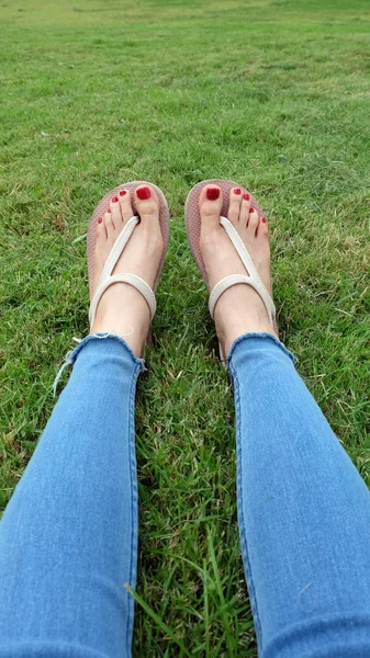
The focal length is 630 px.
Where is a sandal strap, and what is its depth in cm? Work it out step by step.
Position in the image: (121, 278)
Endpoints: (91, 325), (132, 217)
Span in pixels = √((132 − 91)² + (325 − 217)²) = 116 px
Actual span ≈ 12.1 cm
Depth = focal length × actual span / span in pixels = 630 × 12.1 / 116 = 65.7 cm
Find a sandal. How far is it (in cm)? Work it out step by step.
Position in the image: (237, 244)
Endpoints: (200, 184), (277, 333)
Span in pixels = √((277 − 200)² + (333 − 184)²) = 168 px
Actual span ≈ 19.7 cm
Depth = focal length × actual span / span in pixels = 630 × 19.7 / 168 = 73.9 cm
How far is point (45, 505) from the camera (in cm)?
42.6
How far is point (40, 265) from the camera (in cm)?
74.4
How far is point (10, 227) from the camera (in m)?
0.82
